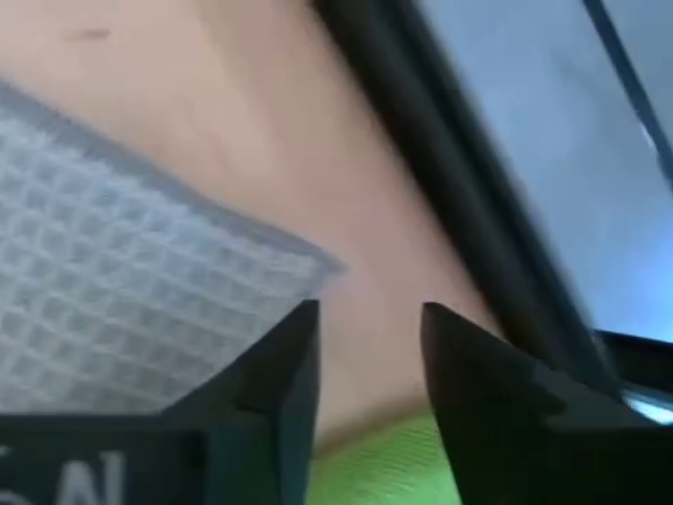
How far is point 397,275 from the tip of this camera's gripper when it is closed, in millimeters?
44

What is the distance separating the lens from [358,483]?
0.14m

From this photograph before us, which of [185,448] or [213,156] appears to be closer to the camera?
[185,448]

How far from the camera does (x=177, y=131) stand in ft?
0.41

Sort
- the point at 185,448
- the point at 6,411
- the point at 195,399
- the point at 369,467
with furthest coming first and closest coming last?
the point at 369,467
the point at 6,411
the point at 195,399
the point at 185,448

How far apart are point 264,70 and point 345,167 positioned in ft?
0.12

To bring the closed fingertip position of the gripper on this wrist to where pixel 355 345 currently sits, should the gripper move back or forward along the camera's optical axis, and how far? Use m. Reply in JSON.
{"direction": "forward", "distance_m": 0.036}

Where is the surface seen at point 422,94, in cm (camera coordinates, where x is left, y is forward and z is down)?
(-2.5, 13.4, -4.6)

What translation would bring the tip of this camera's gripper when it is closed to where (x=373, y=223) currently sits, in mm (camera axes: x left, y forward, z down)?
(-5, 37, -28)

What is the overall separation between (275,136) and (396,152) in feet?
0.13

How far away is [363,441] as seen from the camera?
14.4 centimetres

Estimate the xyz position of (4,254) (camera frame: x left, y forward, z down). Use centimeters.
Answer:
(8.3, 11.1, 0.1)

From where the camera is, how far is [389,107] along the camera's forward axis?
0.459 feet

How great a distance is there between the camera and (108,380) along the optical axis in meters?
0.12

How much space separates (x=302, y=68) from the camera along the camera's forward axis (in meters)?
0.14

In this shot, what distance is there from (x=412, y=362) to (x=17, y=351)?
0.11 m

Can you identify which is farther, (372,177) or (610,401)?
(372,177)

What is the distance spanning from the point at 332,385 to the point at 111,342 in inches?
2.58

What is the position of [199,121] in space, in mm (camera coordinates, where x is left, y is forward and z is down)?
(39, 127, -37)

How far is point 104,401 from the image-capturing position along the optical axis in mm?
119

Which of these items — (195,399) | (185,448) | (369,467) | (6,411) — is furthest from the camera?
(369,467)

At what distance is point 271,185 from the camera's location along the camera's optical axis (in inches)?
5.30

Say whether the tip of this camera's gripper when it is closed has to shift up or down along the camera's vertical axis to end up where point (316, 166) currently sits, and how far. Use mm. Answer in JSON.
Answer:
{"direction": "up", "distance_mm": 45}

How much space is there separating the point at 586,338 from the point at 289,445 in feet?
0.42

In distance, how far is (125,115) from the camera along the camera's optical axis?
0.394 feet

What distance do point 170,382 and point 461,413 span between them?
8.1 centimetres
